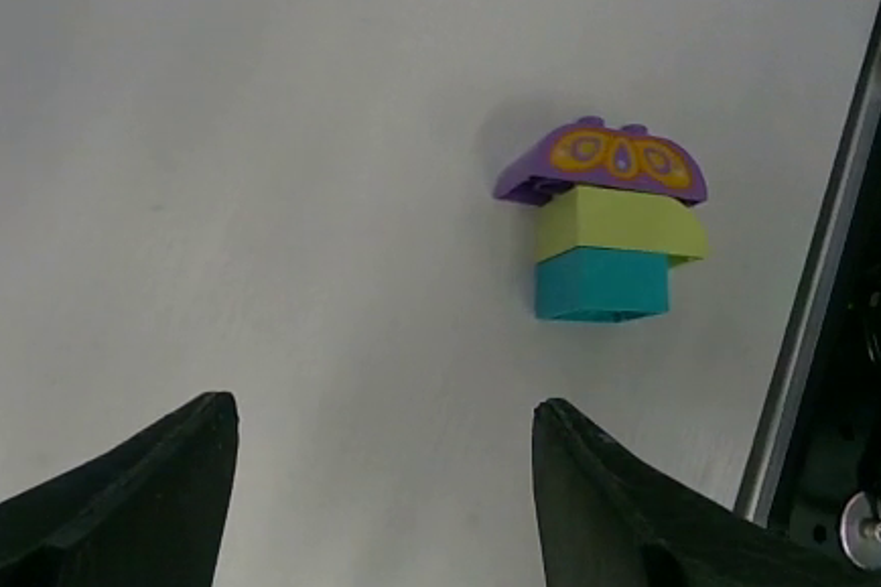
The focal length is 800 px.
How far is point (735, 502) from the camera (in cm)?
28.7
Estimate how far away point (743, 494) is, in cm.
28.7
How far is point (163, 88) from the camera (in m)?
0.24
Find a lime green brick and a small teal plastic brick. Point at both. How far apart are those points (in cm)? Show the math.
Lime green brick: at (589, 214), depth: about 24.7 cm
Small teal plastic brick: at (589, 281), depth: about 24.7 cm
Offset across the image: about 2.1 cm
Depth offset = 24.7 - 24.7 = 0.0 cm
Total distance = sqrt(offset across the image^2 + depth offset^2) = sqrt(2.1^2 + 0.0^2) = 2.1 cm
